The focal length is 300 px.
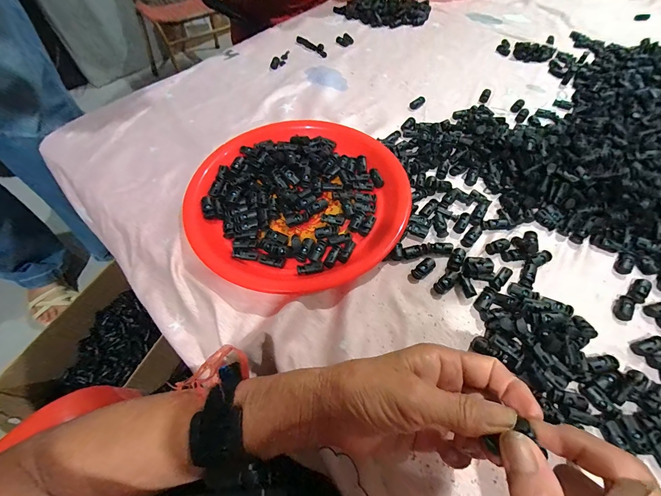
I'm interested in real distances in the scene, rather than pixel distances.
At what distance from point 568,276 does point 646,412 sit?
129 mm

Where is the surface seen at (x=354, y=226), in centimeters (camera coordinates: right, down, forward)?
(2.8, -2.5, 34.8)

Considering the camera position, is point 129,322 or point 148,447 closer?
point 148,447

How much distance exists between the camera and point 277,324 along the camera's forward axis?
0.926 feet

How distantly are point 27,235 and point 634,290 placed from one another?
1.092 metres

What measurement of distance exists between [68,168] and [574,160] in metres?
0.648

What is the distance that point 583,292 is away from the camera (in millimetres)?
312

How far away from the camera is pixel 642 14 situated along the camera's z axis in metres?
0.628

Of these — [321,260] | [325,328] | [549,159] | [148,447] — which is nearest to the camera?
[148,447]

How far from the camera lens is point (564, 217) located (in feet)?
1.145

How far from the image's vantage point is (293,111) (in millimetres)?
474

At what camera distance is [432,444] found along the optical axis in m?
0.209

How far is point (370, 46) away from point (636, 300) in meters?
0.585

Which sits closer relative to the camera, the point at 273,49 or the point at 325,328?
the point at 325,328

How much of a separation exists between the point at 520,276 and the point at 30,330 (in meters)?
1.096

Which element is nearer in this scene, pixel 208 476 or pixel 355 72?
pixel 208 476

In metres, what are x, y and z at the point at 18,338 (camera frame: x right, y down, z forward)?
(-0.828, 0.241, 0.798)

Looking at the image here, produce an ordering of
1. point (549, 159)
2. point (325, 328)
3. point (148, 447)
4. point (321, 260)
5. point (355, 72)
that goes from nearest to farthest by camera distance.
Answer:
point (148, 447)
point (325, 328)
point (321, 260)
point (549, 159)
point (355, 72)

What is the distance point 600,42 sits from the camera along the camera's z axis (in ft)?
1.874

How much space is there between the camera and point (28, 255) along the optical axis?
0.724m

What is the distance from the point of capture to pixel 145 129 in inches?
17.81

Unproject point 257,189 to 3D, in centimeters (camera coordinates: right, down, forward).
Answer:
(-9.1, -7.3, 37.6)

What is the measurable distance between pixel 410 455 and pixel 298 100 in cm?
49.1
